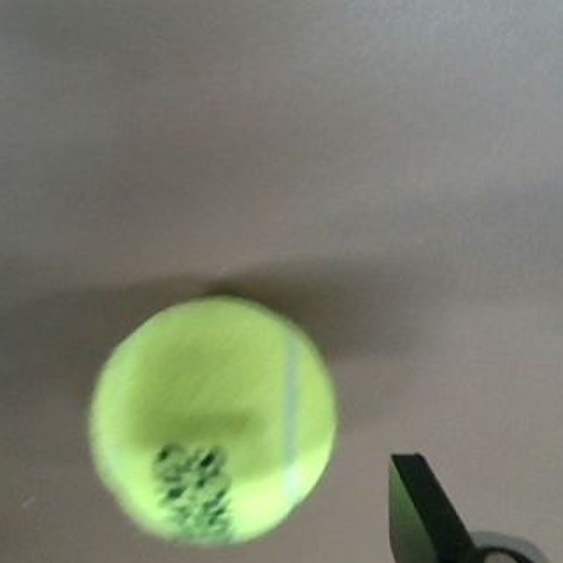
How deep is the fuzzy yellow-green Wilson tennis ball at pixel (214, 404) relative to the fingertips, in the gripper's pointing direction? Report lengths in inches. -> 0.5
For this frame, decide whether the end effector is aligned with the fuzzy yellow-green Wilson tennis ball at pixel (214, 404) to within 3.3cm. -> yes
